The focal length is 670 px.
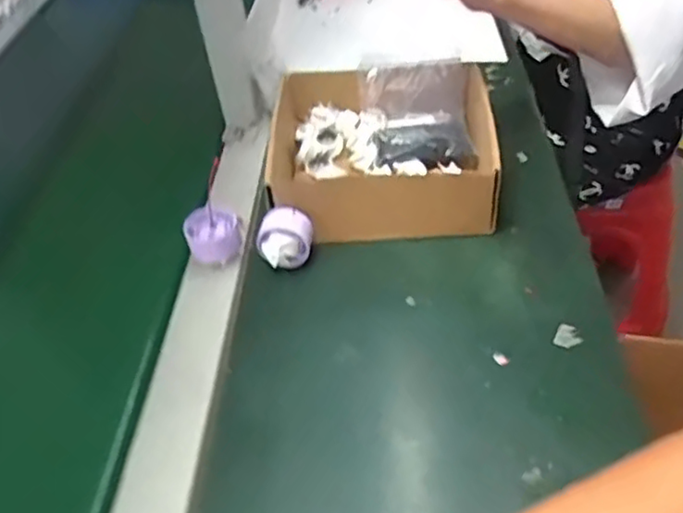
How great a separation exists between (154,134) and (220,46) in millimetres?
211

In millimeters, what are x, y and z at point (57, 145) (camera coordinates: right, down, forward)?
(-365, -142, 867)

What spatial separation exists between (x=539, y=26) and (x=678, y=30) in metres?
0.152

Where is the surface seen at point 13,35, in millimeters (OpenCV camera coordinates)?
(-501, -337, 1028)

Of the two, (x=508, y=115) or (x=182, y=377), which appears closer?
(x=182, y=377)

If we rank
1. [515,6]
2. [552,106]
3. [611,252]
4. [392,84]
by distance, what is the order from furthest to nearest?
[611,252], [552,106], [392,84], [515,6]

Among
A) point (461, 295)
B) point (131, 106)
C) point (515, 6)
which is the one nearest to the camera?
point (461, 295)

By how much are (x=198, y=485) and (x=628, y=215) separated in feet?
2.889

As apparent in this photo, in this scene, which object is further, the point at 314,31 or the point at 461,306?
the point at 314,31

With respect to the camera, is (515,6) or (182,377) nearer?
(182,377)

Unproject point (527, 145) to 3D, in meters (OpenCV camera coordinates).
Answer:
(0.195, -0.116, 0.705)

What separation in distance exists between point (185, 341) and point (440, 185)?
0.251 meters

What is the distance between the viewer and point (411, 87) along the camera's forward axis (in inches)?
27.73

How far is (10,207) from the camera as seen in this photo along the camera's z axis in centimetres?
87.3

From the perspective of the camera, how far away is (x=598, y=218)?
1122 mm

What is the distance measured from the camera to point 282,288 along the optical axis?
0.586 meters

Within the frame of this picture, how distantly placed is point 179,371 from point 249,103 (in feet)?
1.092

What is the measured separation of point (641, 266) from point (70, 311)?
931 millimetres

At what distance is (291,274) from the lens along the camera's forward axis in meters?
0.594

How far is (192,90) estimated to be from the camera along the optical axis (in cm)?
83.9

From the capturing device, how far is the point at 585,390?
0.490 m

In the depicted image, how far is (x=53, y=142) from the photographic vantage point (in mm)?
864

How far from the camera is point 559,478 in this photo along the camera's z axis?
0.434 meters
